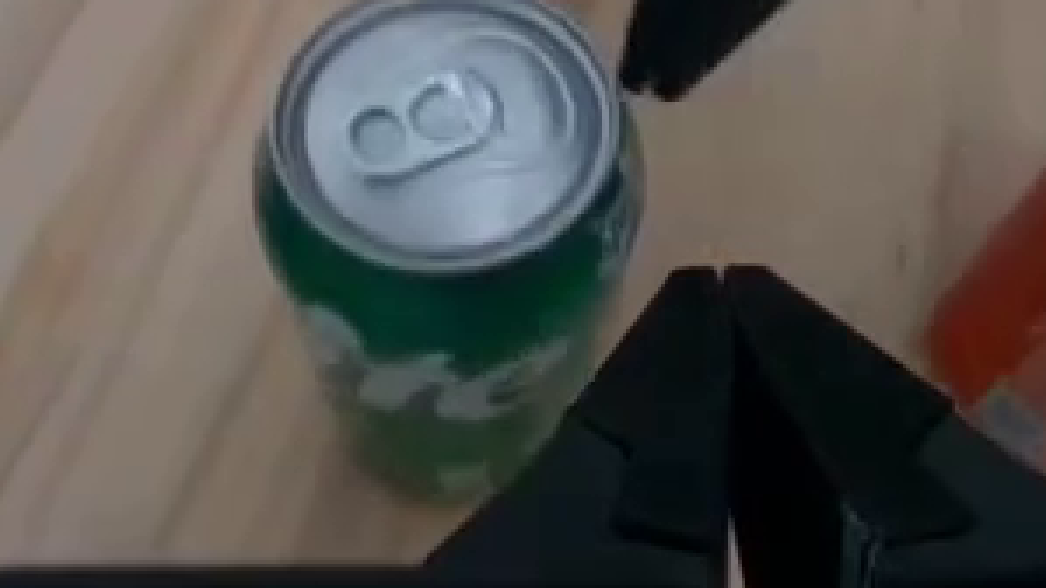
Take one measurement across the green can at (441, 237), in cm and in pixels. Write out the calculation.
True size ~ 6.0 cm
Edges: (294, 300), (639, 153)
Apparent size = sqrt((639 - 294)**2 + (300 - 153)**2) = 375 px
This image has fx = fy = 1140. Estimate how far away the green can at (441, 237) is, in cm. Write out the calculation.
Distance = focal length * true size / apparent size = 1140 * 6.0 / 375 = 18.2 cm
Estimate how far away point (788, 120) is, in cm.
33.2
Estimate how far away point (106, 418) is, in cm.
27.1
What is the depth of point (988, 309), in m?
0.25
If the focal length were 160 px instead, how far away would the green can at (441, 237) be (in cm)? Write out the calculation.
Distance = focal length * true size / apparent size = 160 * 6.0 / 375 = 2.6 cm
